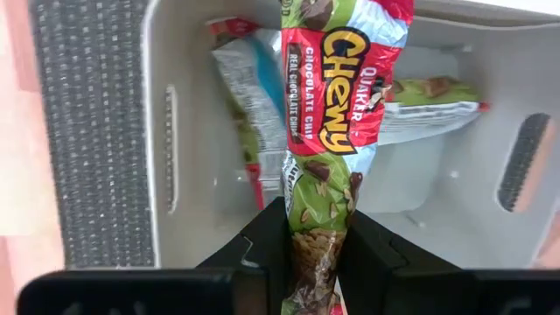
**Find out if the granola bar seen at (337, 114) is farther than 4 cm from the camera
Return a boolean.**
True

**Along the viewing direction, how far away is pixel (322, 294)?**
8.1 cm.

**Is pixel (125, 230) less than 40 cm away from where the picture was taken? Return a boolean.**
True

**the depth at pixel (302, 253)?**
7.8 cm.

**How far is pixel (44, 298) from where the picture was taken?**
3.5 cm.

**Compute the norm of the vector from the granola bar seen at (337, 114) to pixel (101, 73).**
15.7 cm.

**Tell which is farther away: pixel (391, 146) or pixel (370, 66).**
Pixel (391, 146).

